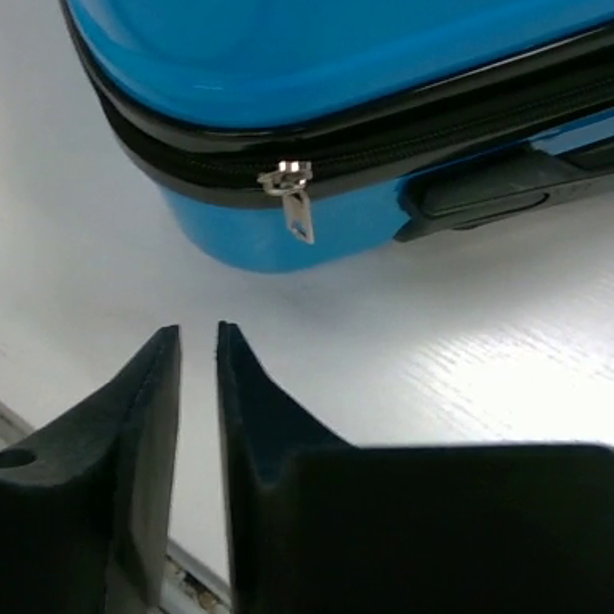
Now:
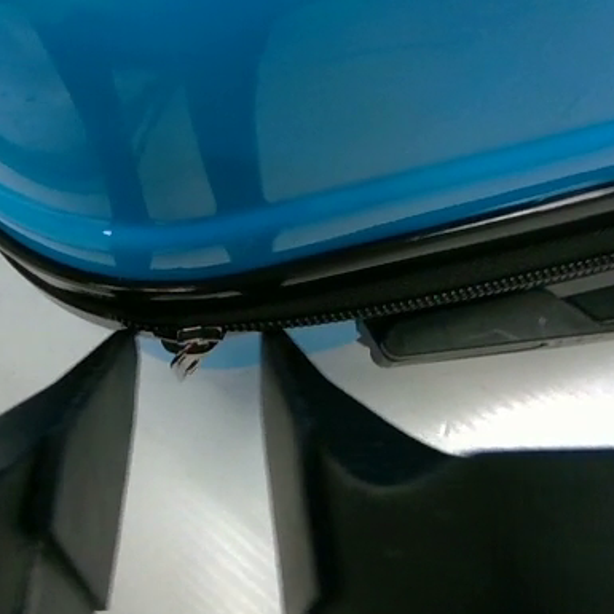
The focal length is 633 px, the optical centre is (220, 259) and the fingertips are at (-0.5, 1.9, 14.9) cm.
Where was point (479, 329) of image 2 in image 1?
[494, 183]
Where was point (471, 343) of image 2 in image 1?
[488, 196]
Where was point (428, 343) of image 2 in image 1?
[455, 198]
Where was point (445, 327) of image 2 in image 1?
[468, 183]
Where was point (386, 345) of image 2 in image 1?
[425, 204]
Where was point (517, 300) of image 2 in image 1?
[521, 161]
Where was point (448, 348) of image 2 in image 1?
[471, 202]
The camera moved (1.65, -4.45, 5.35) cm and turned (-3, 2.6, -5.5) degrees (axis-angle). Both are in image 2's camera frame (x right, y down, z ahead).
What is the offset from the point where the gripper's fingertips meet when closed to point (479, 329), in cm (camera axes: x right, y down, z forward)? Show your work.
Match in image 1: (494, 183)
Lens distortion: small
Corrected for the turn = (494, 183) rotated by (3, -2.6, 5.5) degrees = (470, 176)
Parallax in y = 176 − 329 = -153 px
Pixels from centre = 176 − 259 = -83 px
Depth = (focal length × move down − pixels from centre × move ahead) ÷ parallax = (633 × (-4.45) − (-83) × 5.35) ÷ (-153) = (-2816.85 − (-444.05)) ÷ (-153) = -2372.8 ÷ (-153) = 15.5 cm
Right of the camera = (x − centre x) × depth ÷ focal length = (479 − 220) × 15.5 ÷ 633 = 6.3 cm
Down from the camera = (y − centre y) × depth ÷ focal length = (329 − 259) × 15.5 ÷ 633 = 1.7 cm
Offset = (right, down, depth) − fingertips = (6.3, 1.7, 15.5) − (-0.5, 1.9, 14.9) = (6.8, -0.2, 0.6) cm
Would the fingertips close on that exact spot? no
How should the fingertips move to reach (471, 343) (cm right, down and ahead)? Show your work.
Match in image 1: (488, 196)
Lens distortion: small
Corrected for the turn = (488, 196) rotated by (3, -2.6, 5.5) degrees = (462, 188)
Parallax in y = 188 − 343 = -155 px
Pixels from centre = 188 − 259 = -71 px
Depth = (focal length × move down − pixels from centre × move ahead) ÷ parallax = (633 × (-4.45) − (-71) × 5.35) ÷ (-155) = (-2816.85 − (-379.85)) ÷ (-155) = -2437 ÷ (-155) = 15.7 cm
Right of the camera = (x − centre x) × depth ÷ focal length = (471 − 220) × 15.7 ÷ 633 = 6.2 cm
Down from the camera = (y − centre y) × depth ÷ focal length = (343 − 259) × 15.7 ÷ 633 = 2.1 cm
Offset = (right, down, depth) − fingertips = (6.2, 2.1, 15.7) − (-0.5, 1.9, 14.9) = (6.7, 0.2, 0.8) cm
Would the fingertips close on that exact spot? no
